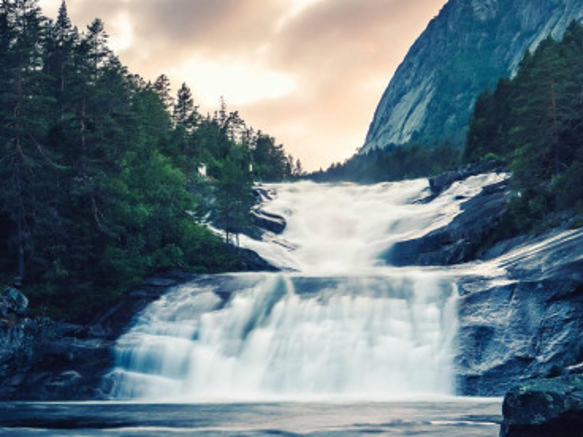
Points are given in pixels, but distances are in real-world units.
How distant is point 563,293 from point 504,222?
23222 millimetres

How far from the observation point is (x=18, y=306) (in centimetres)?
3162

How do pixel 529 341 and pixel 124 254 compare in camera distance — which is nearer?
pixel 529 341

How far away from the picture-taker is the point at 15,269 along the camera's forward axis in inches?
1438

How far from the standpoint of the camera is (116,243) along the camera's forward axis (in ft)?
132

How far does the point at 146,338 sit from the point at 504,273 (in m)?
15.3

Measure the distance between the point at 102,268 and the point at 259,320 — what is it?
10.6 metres

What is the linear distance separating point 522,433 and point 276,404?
14.7 metres

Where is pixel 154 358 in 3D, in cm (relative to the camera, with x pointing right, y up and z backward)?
(-587, -599, -2956)

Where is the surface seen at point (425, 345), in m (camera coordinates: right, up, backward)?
(4.86, -5.03, -29.37)

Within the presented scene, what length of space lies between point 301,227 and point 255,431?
5607 cm

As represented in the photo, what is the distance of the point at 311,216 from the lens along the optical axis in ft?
251

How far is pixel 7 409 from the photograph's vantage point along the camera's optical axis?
22652 mm

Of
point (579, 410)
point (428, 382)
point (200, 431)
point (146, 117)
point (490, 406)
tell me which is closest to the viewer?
point (579, 410)

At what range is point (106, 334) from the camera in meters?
31.3

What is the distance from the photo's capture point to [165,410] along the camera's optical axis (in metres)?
22.4

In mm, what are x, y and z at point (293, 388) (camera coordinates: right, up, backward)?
(-48, -6645, -27999)

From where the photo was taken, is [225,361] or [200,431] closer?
[200,431]

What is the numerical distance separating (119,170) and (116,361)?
2032cm

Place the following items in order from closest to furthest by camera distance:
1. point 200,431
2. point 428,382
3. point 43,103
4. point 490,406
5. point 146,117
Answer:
point 200,431, point 490,406, point 428,382, point 43,103, point 146,117

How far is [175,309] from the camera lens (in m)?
33.5

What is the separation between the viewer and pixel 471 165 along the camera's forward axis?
80.6m

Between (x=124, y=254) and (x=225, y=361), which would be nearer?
(x=225, y=361)
